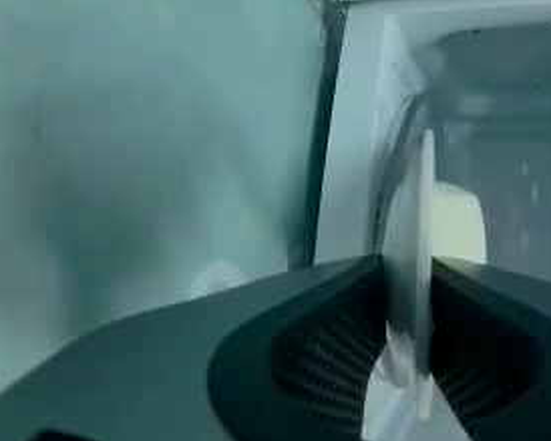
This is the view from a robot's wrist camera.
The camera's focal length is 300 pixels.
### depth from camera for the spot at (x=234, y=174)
0.149 metres

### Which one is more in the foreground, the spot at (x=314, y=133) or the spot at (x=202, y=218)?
The spot at (x=202, y=218)

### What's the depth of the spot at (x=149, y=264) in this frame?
0.126 metres

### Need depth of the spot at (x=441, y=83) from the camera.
0.245 metres

